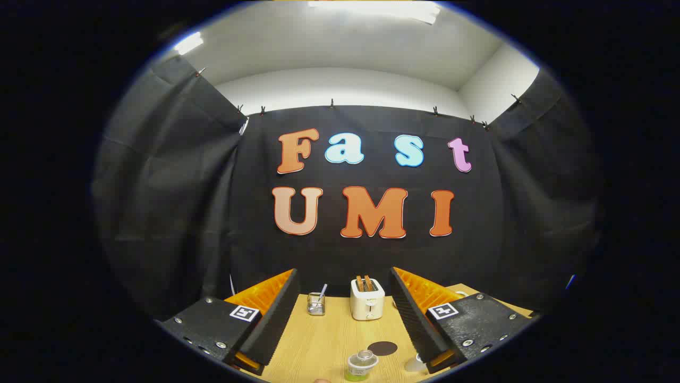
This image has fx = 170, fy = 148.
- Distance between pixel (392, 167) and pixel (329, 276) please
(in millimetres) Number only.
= 796
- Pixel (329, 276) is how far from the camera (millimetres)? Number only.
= 860
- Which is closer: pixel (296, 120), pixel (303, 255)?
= pixel (303, 255)
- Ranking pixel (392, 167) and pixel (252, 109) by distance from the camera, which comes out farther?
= pixel (252, 109)
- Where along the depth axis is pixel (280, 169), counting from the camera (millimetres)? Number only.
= 1008
